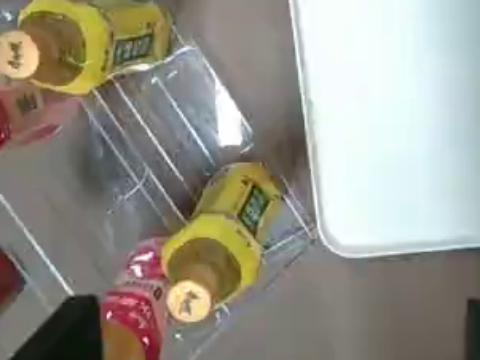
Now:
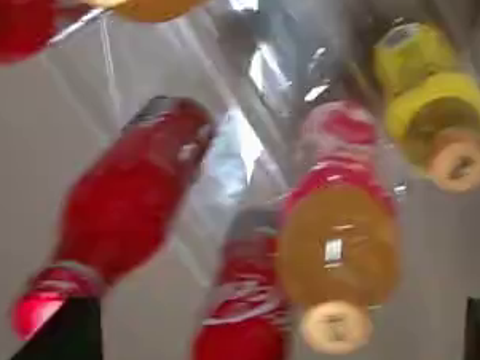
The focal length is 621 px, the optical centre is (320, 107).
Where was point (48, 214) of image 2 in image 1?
out of view
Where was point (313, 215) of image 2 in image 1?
hidden
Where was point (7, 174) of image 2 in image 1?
out of view
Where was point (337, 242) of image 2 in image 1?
out of view
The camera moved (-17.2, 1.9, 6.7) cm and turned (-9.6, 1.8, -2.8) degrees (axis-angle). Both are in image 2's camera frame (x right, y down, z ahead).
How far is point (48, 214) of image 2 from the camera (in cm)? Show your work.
Match in image 1: out of view, so can't triangulate
Estimated depth ~ 60.4 cm
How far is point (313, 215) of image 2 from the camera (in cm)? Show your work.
Match in image 1: hidden, so can't triangulate
Estimated depth ~ 33.2 cm
